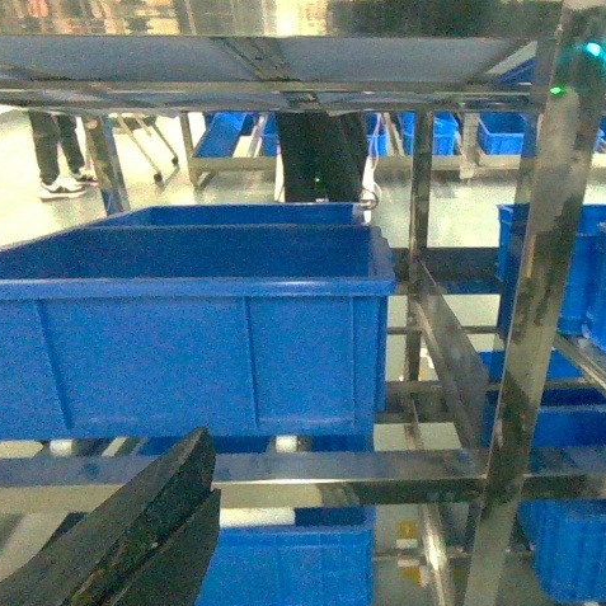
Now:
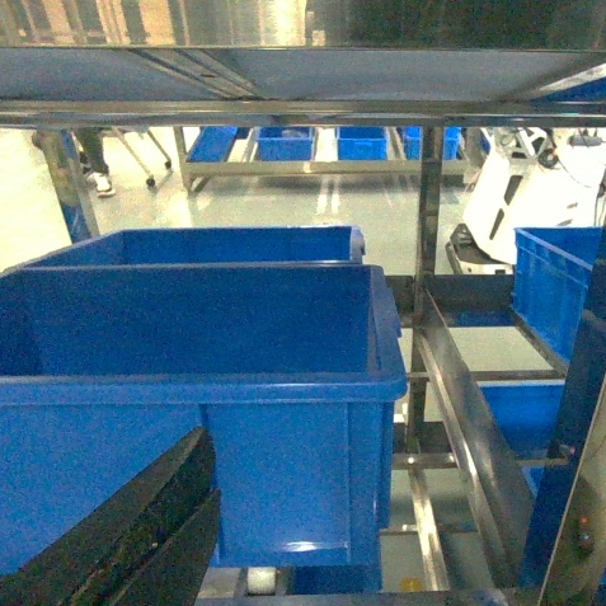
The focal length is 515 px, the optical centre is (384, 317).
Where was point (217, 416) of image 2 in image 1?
[253, 307]
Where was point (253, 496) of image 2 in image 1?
[280, 375]
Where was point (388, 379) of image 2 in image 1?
[383, 279]
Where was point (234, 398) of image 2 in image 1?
[269, 291]
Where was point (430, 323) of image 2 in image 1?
[422, 288]
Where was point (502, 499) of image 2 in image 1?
[474, 399]
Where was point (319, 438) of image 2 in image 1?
[331, 326]
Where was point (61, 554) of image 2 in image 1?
on the gripper
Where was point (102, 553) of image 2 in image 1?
on the gripper
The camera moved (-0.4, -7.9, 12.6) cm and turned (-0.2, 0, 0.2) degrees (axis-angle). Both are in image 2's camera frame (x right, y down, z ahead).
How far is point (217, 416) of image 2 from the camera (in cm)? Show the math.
In image 1: (253, 307)
Lens distortion: small
With the camera's turn undone = (253, 307) rotated by (0.2, 0, -0.2) degrees = (253, 306)
Disparity in y = 306 - 416 = -110 px
Pixels from centre = 306 - 317 = -11 px
Depth = (focal length · move down - pixels from centre · move ahead) / disparity = (515 · (-7.9) - (-11) · 12.6) / (-110) = (-4068.5 - (-138.6)) / (-110) = -3929.9 / (-110) = 35.7 cm
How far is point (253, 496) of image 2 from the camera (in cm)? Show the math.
In image 1: (280, 375)
Lens distortion: small
With the camera's turn undone = (280, 375) rotated by (0.2, 0, -0.2) degrees = (280, 374)
Disparity in y = 374 - 496 = -122 px
Pixels from centre = 374 - 317 = 57 px
Depth = (focal length · move down - pixels from centre · move ahead) / disparity = (515 · (-7.9) - 57 · 12.6) / (-122) = (-4068.5 - 718.2) / (-122) = -4786.7 / (-122) = 39.2 cm
